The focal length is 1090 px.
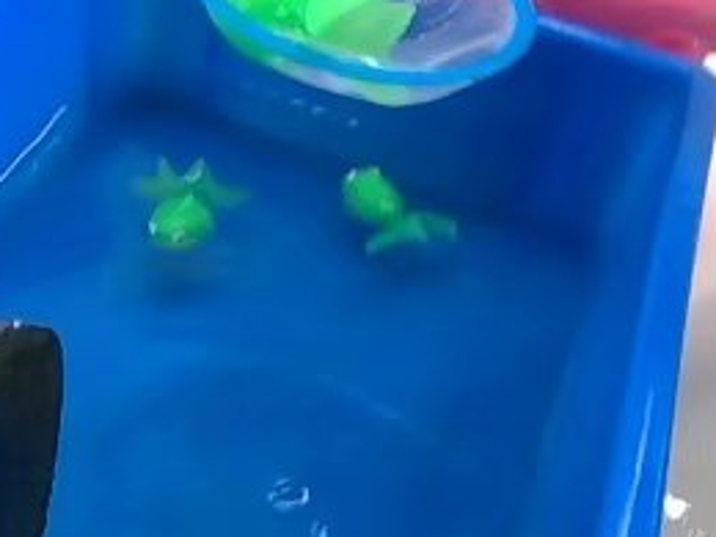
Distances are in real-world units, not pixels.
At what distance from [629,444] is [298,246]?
6.19 inches

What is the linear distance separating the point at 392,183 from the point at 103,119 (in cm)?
9.3

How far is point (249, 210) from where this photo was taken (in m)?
0.335

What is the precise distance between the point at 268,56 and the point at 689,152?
10.8cm

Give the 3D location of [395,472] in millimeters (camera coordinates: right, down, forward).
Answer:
(9, 50, 263)

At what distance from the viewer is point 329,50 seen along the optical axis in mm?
270

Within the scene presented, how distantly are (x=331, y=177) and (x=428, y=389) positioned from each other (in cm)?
9.3

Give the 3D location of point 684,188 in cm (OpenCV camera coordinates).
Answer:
(7.8, -1.9, 26.3)

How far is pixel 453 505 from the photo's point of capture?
0.253 metres

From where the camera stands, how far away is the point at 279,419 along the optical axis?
275 millimetres

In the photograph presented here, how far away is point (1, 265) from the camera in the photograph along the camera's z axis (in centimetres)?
29.4

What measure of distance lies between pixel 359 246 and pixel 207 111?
70 mm

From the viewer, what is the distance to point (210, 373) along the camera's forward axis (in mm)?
284

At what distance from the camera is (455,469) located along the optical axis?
263mm

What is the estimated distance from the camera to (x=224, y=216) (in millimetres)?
331

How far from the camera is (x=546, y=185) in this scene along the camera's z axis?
1.102 ft

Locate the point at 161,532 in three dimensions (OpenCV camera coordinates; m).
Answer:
(-0.044, 0.059, 0.237)

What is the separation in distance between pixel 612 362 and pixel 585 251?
0.116m
